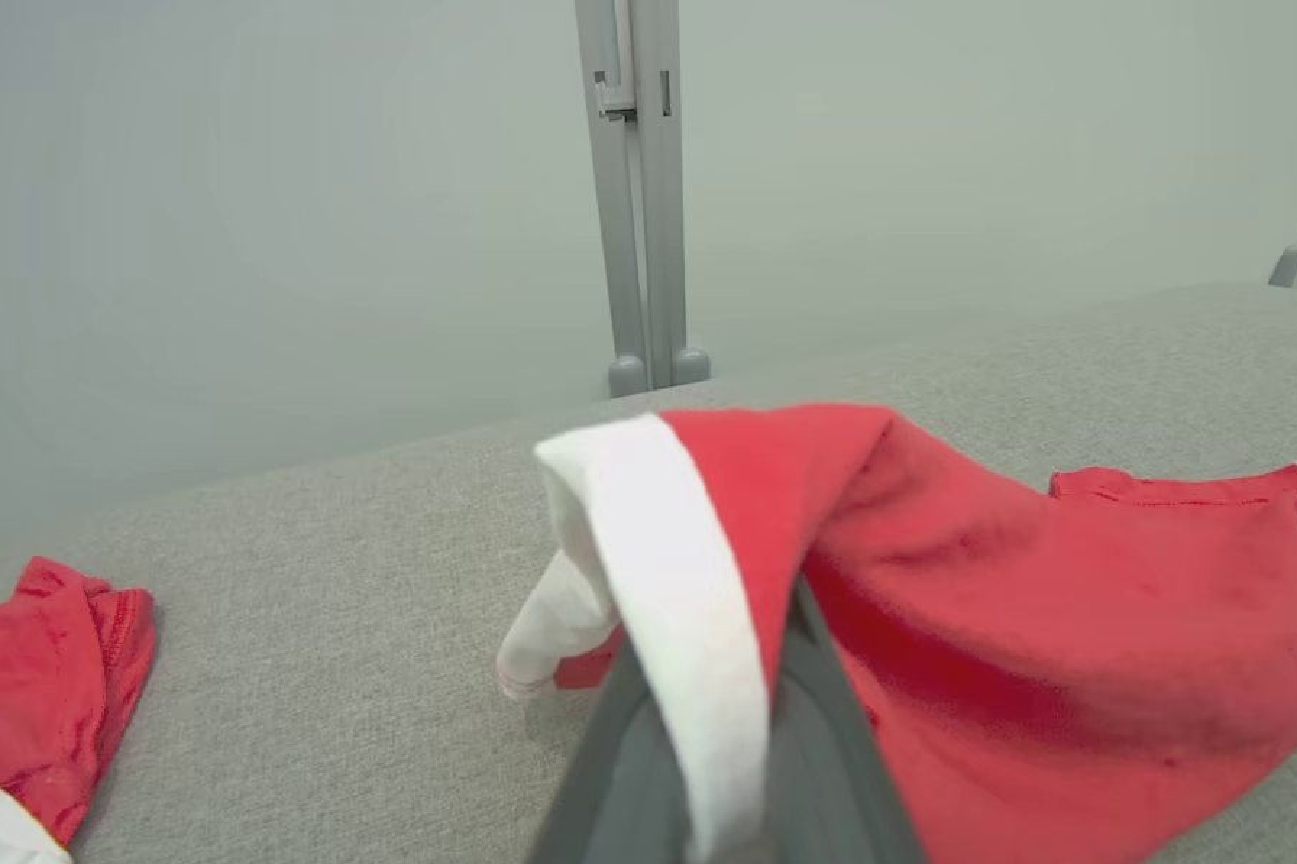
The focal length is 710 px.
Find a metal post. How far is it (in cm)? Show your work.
Position in the image: (656, 188)
Opposite edges: (596, 198), (681, 190)
Apparent size = √((681 − 596)² + (198 − 190)²) = 85 px
Physical size ≈ 7.8 cm
Distance from the camera = focal length × physical size ÷ apparent size = 710 × 7.8 ÷ 85 = 65.2 cm
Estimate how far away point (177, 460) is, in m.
0.644
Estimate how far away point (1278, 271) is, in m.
1.000
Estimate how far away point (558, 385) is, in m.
0.733
